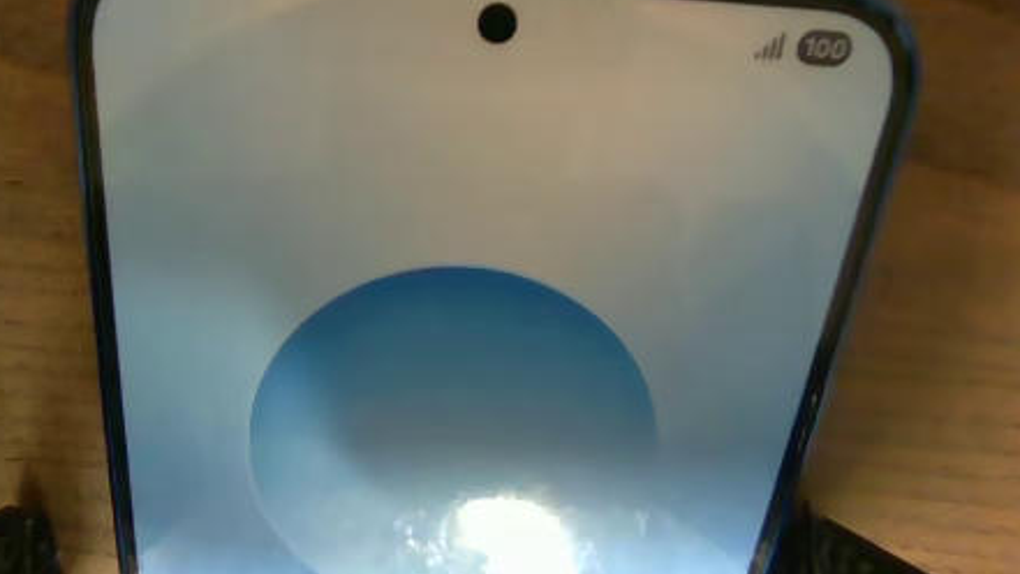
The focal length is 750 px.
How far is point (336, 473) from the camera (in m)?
0.083
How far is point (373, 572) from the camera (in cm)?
8.8
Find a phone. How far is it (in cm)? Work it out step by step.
Location: (486, 184)
Edge pixels: (98, 319), (845, 319)
Apparent span = 845 − 98 = 747 px
Actual span ≈ 7.7 cm
Distance from the camera = focal length × actual span / apparent span = 750 × 7.7 / 747 = 7.7 cm
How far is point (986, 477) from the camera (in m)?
0.093
